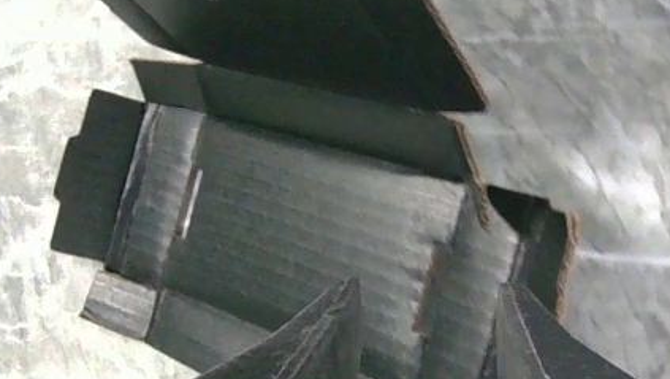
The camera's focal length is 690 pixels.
In three-dimensional space, how far apart are the surface at 487,81 and the surface at 431,260? In m, please. No need to be exact. Number only.
Answer:
0.07
Give me the range from the camera to the surface at 540,48. In m, please. No need to be exact. Number only.
Answer:
0.24
Give me the depth of the surface at 487,81. In m, please. No need to be exact. Number only.
Answer:
0.25
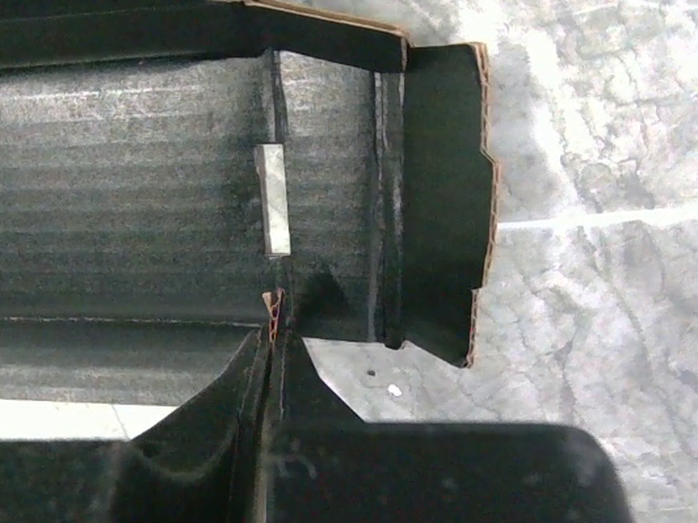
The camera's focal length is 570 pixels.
In three-dimensional space, how far apart are the surface at 21,178 and the surface at 54,243? In m, please. No need to be exact. Number only.
Answer:
0.02
Give me the range from the camera to the surface at 323,63. In m, please. No need to be exact. Number only.
Answer:
0.13
Give me the depth of the surface at 21,178. In m, please. No need to be exact. Number only.
Answer:
0.15
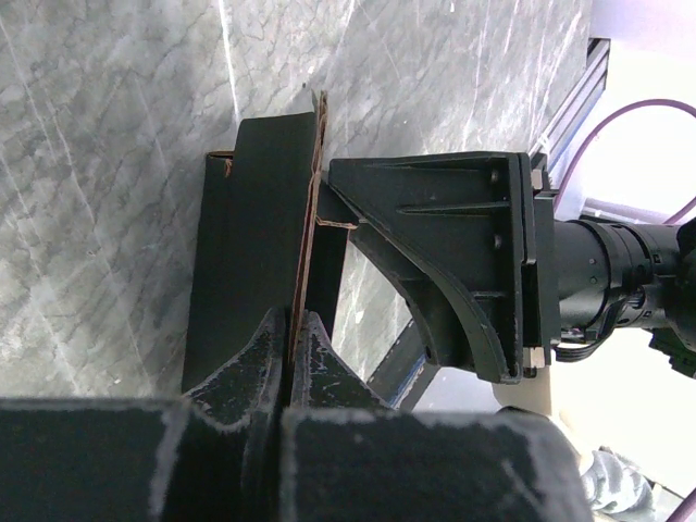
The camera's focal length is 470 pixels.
In three-dimensional space, how far apart are the surface at 358,274 and the surface at 85,356? In m, please. No need to be exact. Number only.
Answer:
0.19
Give me the range from the camera to the surface at 85,356. In m, please. No need to be exact. Number only.
Answer:
0.19
Give me the depth of the surface at 209,318. In m, please. No need to be exact. Number only.
Answer:
0.21
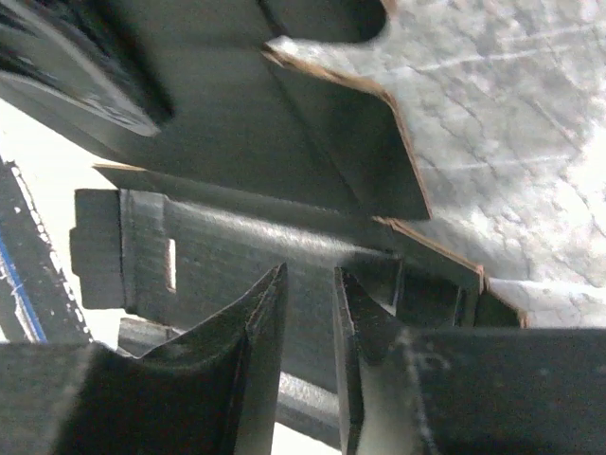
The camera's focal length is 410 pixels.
In three-dimensional space, how far apart are the surface at 7,328 and the surface at 194,308? In m, please. No need to be exact. Number only.
Answer:
0.23
Give me the range from the camera to the surface at 194,308. In m, please. No need to be exact. Number only.
Answer:
0.22
Give me the depth of the surface at 7,328. In m, please. No need to be exact. Number only.
Answer:
0.35
